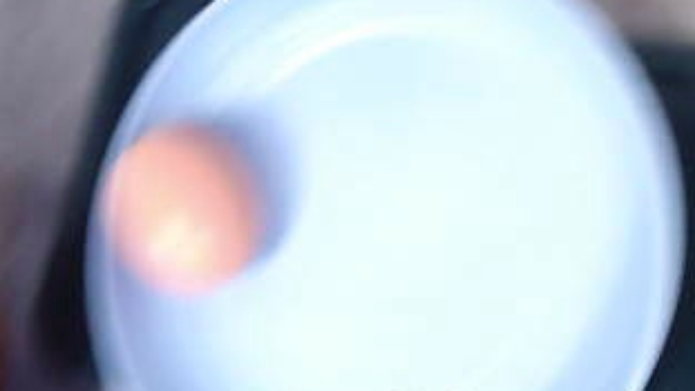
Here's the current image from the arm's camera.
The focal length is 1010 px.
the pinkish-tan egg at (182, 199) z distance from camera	0.322 m
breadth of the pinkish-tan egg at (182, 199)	0.051 m
